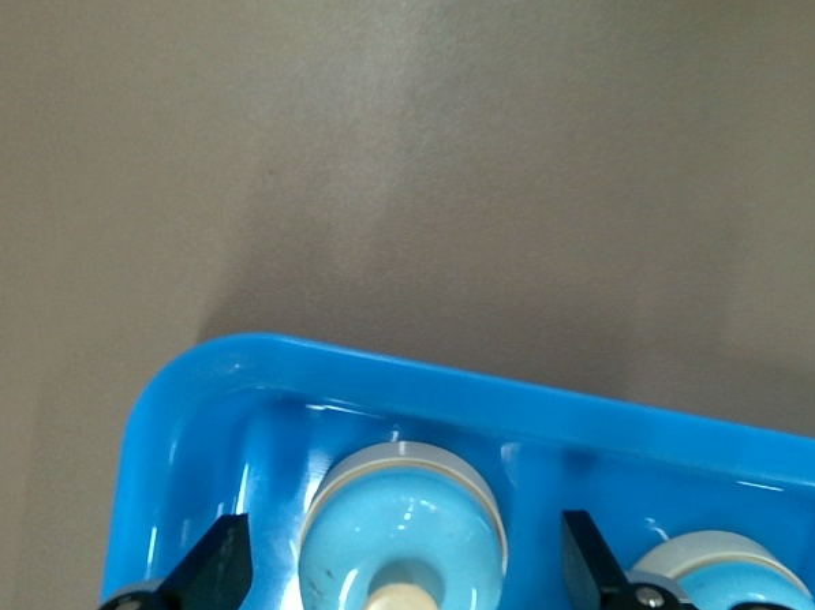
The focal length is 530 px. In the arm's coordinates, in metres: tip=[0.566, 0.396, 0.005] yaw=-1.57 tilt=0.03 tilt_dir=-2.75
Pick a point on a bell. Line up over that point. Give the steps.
Bell: pixel (399, 549)
Going straight down, the gripper lands at: (405, 521)
Offset right in the image ~ 0.000 m
Offset up in the image ~ 0.007 m, after correcting for the viewing angle (in raw pixels, the point is below the landing spot)
Image right, in the arm's axes = (cos(yaw), sin(yaw)) = (cos(-1.57), sin(-1.57)) = (0.001, -1.000)
Image up, in the arm's axes = (-sin(yaw), cos(yaw)) = (1.000, 0.001)
Move = offset right * image right + offset up * image up = 0.000 * (0.001, -1.000) + 0.007 * (1.000, 0.001) = (0.007, 0.000) m
New position = tip + move = (0.566, 0.396) + (0.007, 0.000) = (0.573, 0.396) m
Distance to move = sqrt(0.007**2 + 0.000**2) = 0.007 m
Lined up already (within 0.02 m)? 0.007 < 0.02, so yes
